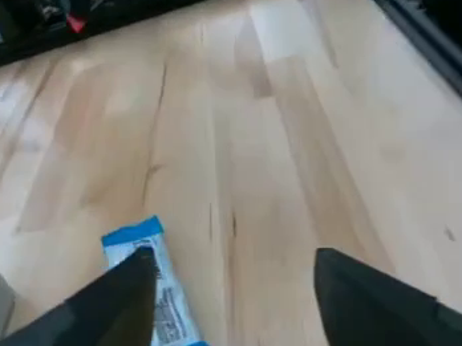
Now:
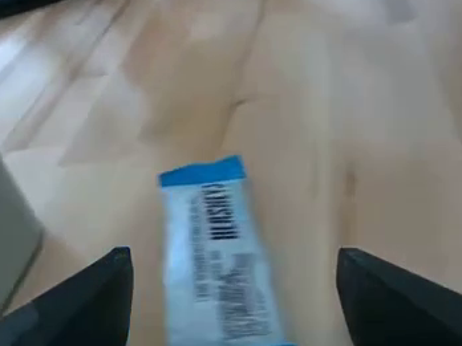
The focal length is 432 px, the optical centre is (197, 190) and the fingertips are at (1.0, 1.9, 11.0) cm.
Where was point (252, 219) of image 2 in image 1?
[170, 262]
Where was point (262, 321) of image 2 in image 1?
[182, 331]
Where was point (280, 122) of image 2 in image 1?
[184, 184]
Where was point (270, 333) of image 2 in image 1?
[188, 337]
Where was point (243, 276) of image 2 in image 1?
[168, 303]
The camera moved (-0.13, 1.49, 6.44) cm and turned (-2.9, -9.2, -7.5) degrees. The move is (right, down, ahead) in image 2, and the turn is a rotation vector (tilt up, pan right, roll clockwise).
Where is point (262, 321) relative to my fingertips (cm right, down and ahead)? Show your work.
Same point in image 1: (182, 331)
Lens distortion: small
Without the rotation = (182, 331) rotated by (2.9, 9.2, 7.5) degrees = (234, 309)
Shift in x = 234 - 262 = -28 px
Pixels from centre = 234 - 197 = 37 px
Depth = (focal length * move right - pixels from centre * move ahead) / shift = (432 * (-0.13) - 37 * 6.44) / (-28) = (-56.16 - 238.28) / (-28) = -294.44 / (-28) = 10.5 cm
Right of the camera = (x - centre x) * depth / focal length = (262 - 197) * 10.5 / 432 = 1.6 cm
Down from the camera = (y - centre y) * depth / focal length = (321 - 190) * 10.5 / 432 = 3.2 cm
From the fingertips = (right, down, depth) - fingertips = (1.6, 3.2, 10.5) - (1.0, 1.9, 11.0) = (0.6, 1.3, -0.5) cm
Between the fingers? maybe
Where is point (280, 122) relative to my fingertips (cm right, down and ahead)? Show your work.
Same point in image 1: (184, 184)
Lens distortion: small
Without the rotation = (184, 184) rotated by (2.9, 9.2, 7.5) degrees = (256, 165)
Shift in y = 165 - 122 = 43 px
Pixels from centre = 165 - 190 = -25 px
Depth = (focal length * move down - pixels from centre * move ahead) / shift = (432 * 1.49 - (-25) * 6.44) / 43 = (643.68 - (-161)) / 43 = 804.68 / 43 = 18.7 cm
Right of the camera = (x - centre x) * depth / focal length = (280 - 197) * 18.7 / 432 = 3.6 cm
Down from the camera = (y - centre y) * depth / focal length = (122 - 190) * 18.7 / 432 = -2.9 cm
From the fingertips = (right, down, depth) - fingertips = (3.6, -2.9, 18.7) - (1.0, 1.9, 11.0) = (2.6, -4.8, 7.7) cm
Between the fingers? no
